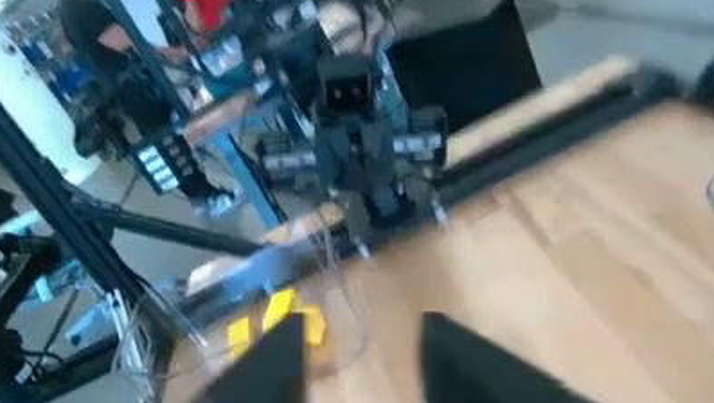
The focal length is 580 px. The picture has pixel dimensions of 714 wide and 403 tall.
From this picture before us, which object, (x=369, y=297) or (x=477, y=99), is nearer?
(x=369, y=297)

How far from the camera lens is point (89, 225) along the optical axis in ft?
2.266

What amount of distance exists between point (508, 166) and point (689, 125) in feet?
0.648

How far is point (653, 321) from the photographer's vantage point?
18.16 inches

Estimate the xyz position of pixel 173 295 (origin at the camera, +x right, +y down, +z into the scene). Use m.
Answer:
(-0.238, 0.122, 0.730)

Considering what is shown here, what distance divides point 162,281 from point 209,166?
1.419 metres

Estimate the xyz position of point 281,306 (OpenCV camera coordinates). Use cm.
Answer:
(-8.9, 12.2, 66.4)

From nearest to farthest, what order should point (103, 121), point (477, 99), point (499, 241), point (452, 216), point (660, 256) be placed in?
point (660, 256) < point (499, 241) < point (452, 216) < point (103, 121) < point (477, 99)

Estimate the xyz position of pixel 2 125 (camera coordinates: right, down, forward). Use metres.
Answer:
(-0.404, -0.087, 0.635)

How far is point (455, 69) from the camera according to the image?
2580mm

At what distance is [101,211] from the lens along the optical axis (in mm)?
686

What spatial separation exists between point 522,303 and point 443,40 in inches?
84.81

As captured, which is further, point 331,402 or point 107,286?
point 107,286

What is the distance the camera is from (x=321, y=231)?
2.509 ft

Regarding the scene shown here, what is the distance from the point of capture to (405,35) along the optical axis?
2.638 metres

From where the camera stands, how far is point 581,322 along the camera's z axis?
491 millimetres

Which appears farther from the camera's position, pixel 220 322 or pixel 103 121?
pixel 103 121

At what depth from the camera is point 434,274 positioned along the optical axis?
639mm

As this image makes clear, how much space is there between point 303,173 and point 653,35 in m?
2.864

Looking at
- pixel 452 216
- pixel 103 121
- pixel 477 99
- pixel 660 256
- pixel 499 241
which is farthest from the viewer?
pixel 477 99

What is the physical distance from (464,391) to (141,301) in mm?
665

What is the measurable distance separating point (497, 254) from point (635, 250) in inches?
5.27

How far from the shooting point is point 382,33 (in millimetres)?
1997
